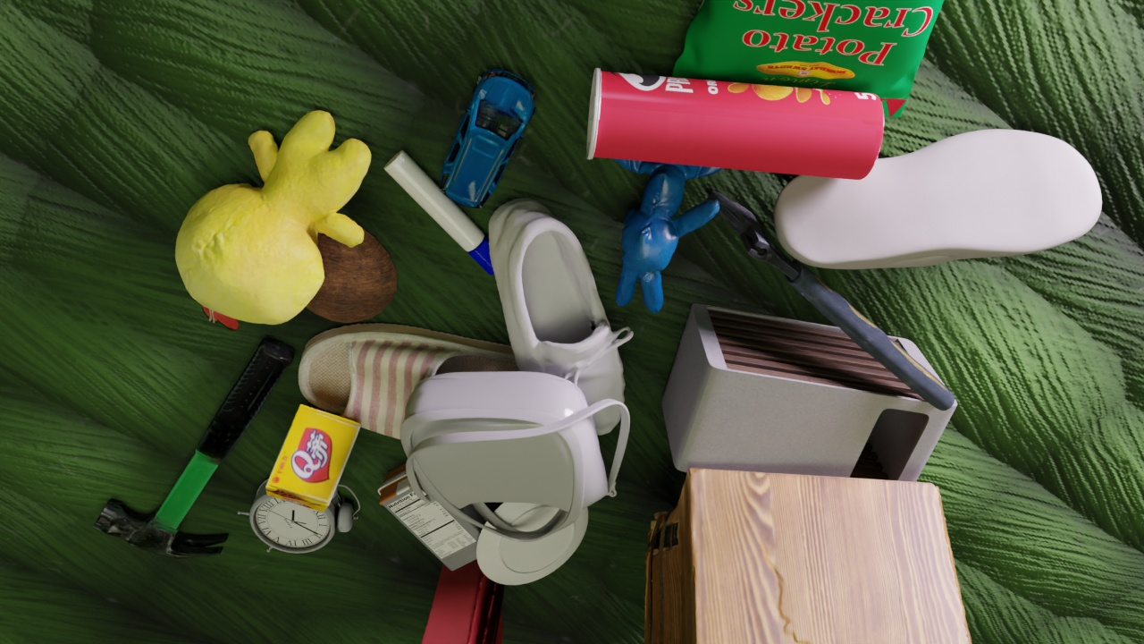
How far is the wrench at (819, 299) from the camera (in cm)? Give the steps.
Edges: (710, 195), (949, 409)
True size across the line of sight ~ 27.7 cm
Size in the image = sqrt((949 - 710)**2 + (409 - 195)**2) = 321 px
Focal length ~ 820 px
Distance = focal length * true size / size in the image = 820 * 27.7 / 321 = 70.8 cm
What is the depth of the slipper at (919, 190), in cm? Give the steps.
Edges: (774, 219), (1098, 180)
True size across the line of sight ~ 28.2 cm
Size in the image = sqrt((1098 - 774)**2 + (219 - 180)**2) = 326 px
Distance = focal length * true size / size in the image = 820 * 28.2 / 326 = 70.9 cm
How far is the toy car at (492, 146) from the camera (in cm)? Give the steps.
Edges: (515, 75), (457, 203)
True size across the line of sight ~ 11.8 cm
Size in the image = sqrt((515 - 457)**2 + (203 - 75)**2) = 141 px
Distance = focal length * true size / size in the image = 820 * 11.8 / 141 = 68.6 cm
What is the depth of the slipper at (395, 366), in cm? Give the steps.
Edges: (320, 332), (513, 370)
True size across the line of sight ~ 19.3 cm
Size in the image = sqrt((513 - 320)**2 + (370 - 332)**2) = 197 px
Distance = focal length * true size / size in the image = 820 * 19.3 / 197 = 80.3 cm
